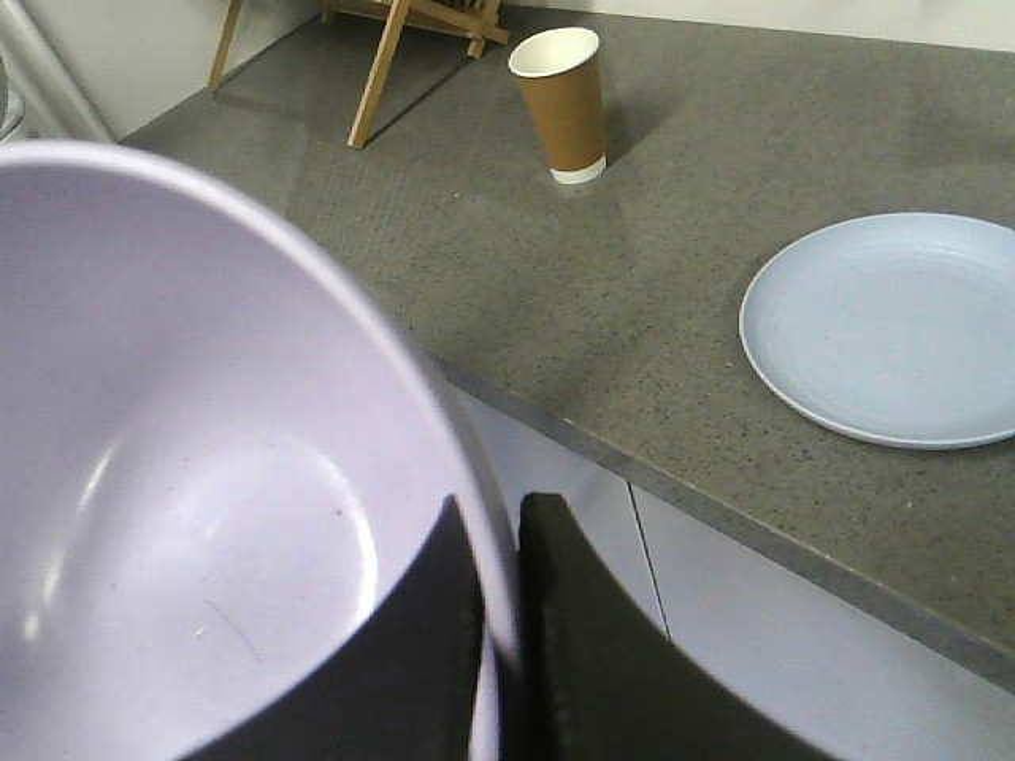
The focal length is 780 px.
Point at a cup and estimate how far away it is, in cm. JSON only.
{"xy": [563, 103], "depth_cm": 74.3}
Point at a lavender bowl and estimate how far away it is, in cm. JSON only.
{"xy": [206, 474], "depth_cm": 16.3}
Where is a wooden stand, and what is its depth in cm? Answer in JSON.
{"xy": [386, 51], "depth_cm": 97.7}
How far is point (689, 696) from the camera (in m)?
0.07
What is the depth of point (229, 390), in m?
0.16
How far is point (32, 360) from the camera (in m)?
0.15
